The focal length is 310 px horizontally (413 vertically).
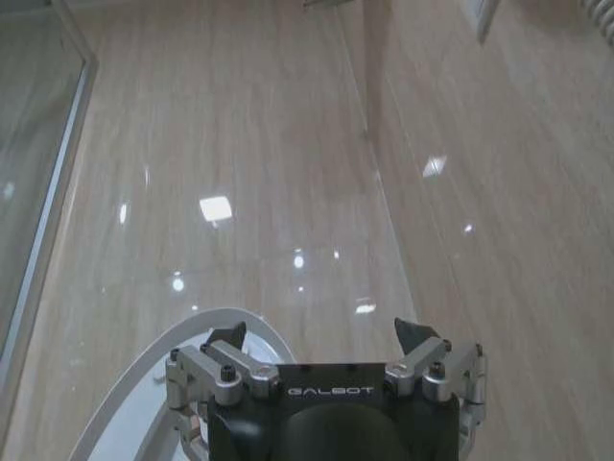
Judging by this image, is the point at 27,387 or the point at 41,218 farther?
the point at 41,218

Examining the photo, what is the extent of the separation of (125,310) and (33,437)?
287 millimetres

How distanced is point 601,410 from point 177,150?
1154mm

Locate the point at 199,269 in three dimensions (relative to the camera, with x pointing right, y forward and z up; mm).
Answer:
(-324, 918, -75)

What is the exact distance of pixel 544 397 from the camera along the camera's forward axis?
15.65 inches

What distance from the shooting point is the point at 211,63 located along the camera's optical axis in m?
1.27

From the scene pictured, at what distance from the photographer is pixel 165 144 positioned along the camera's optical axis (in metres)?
1.11

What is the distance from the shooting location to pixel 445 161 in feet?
1.90

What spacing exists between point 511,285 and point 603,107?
21.0 centimetres

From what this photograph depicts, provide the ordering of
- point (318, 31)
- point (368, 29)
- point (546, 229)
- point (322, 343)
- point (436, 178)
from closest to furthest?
point (546, 229)
point (436, 178)
point (322, 343)
point (368, 29)
point (318, 31)

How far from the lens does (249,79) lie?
122.2 cm

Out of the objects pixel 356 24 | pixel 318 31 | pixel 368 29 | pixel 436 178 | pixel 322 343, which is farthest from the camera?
pixel 318 31

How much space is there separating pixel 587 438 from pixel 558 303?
11.3 cm

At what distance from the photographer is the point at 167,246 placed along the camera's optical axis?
0.95 m

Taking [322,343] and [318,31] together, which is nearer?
[322,343]

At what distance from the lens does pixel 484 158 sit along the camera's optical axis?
1.526ft

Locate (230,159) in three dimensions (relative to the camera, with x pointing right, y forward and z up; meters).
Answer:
(-0.268, 1.071, 0.196)

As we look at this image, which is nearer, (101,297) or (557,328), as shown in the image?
(557,328)

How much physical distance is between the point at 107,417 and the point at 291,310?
448 millimetres

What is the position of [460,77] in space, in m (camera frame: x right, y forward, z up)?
(0.248, 0.498, 0.192)

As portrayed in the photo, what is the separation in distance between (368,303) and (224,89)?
837 mm

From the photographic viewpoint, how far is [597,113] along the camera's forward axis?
0.29 metres

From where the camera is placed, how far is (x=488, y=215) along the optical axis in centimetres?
47.1
